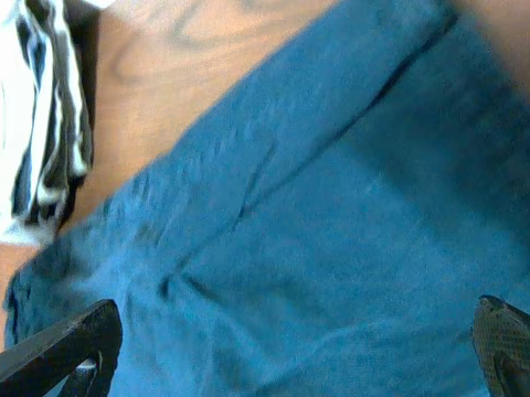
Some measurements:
Seen from the camera, the navy cloth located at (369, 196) lies at a depth of 0.190m.
For the fingers to line up with the navy cloth, the hand should shift 0.039m right.
